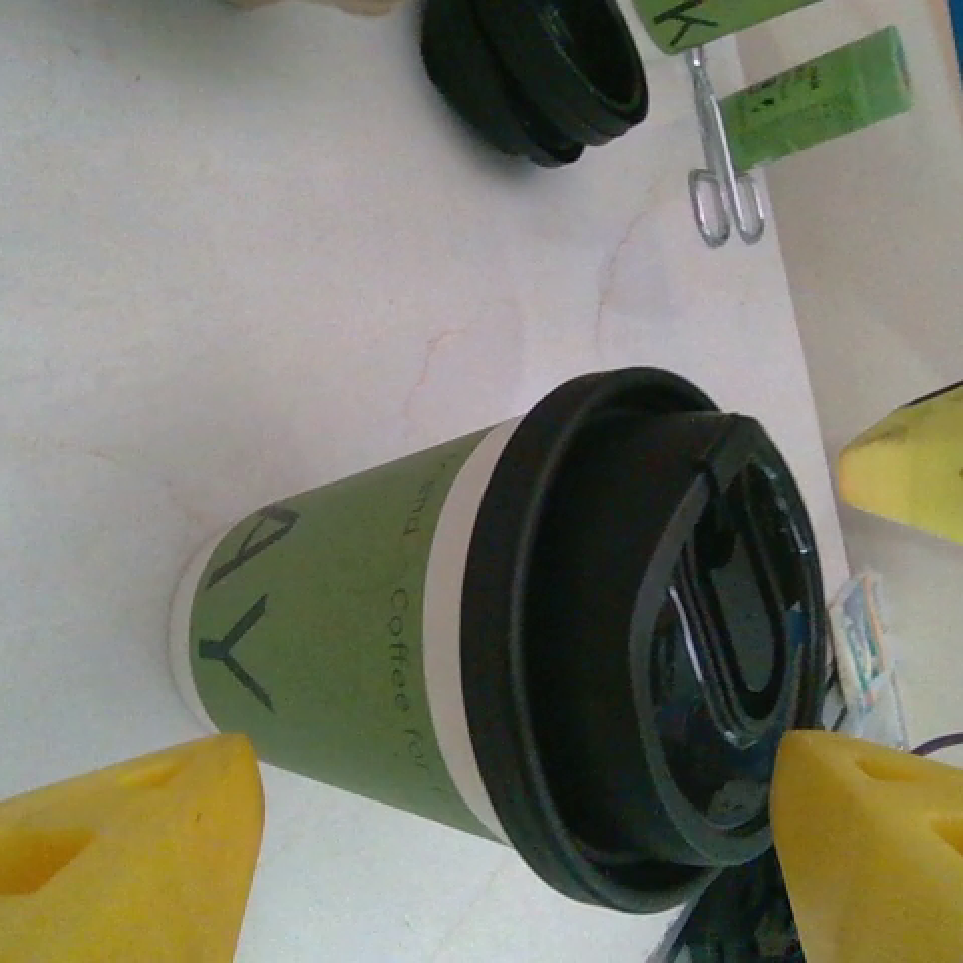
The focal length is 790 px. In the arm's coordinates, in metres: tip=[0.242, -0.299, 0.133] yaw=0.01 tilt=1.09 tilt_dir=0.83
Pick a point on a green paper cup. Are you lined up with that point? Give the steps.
Green paper cup: at (402, 626)
Where the gripper would land, going straight down: (70, 740)
Gap right in the picture ≈ 0.008 m
Gap up in the picture ≈ 0.020 m
Picture right, in the arm's axes = (cos(yaw), sin(yaw)) = (cos(0.01), sin(0.01)) = (1.000, 0.010)
Picture up, in the arm's axes = (-sin(yaw), cos(yaw)) = (-0.010, 1.000)
Move = gap right × picture right + gap up × picture up = 0.008 × (1.000, 0.010) + 0.020 × (-0.010, 1.000) = (0.008, 0.020) m
Target = tip + move = (0.242, -0.299) + (0.008, 0.020) = (0.250, -0.279) m
Length of the move = √(0.008² + 0.020²) = 0.022 m
Lined up (within 0.02 m)? 0.022 ≥ 0.02, so no
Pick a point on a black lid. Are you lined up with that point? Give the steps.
Black lid: at (643, 606)
Where the gripper would land, going straight down: (70, 740)
Gap right in the picture ≈ 0.015 m
Gap up in the picture ≈ 0.021 m
Picture right, in the arm's axes = (cos(yaw), sin(yaw)) = (cos(0.01), sin(0.01)) = (1.000, 0.010)
Picture up, in the arm's axes = (-sin(yaw), cos(yaw)) = (-0.010, 1.000)
Move = gap right × picture right + gap up × picture up = 0.015 × (1.000, 0.010) + 0.021 × (-0.010, 1.000) = (0.015, 0.021) m
Target = tip + move = (0.242, -0.299) + (0.015, 0.021) = (0.257, -0.278) m
Length of the move = √(0.015² + 0.021²) = 0.026 m
Lined up (within 0.02 m)? 0.026 ≥ 0.02, so no
